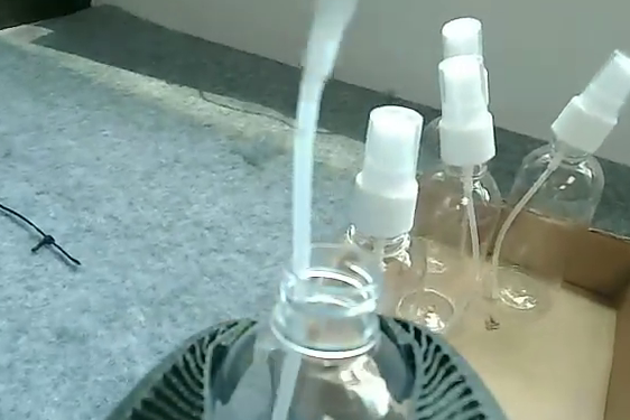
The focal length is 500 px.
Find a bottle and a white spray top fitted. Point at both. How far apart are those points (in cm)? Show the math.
Bottle: pixel (557, 187), depth ~ 24.7 cm
White spray top fitted: pixel (386, 183), depth ~ 16.8 cm
Offset across the image ~ 9.1 cm
Depth offset = 24.7 - 16.8 = 7.9 cm
Total distance = sqrt(offset across the image**2 + depth offset**2) = sqrt(9.1**2 + 7.9**2) = 12.1 cm
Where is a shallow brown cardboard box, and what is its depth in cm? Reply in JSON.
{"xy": [573, 375], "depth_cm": 25.9}
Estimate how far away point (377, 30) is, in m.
0.481
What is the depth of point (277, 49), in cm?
55.8
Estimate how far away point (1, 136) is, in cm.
42.1
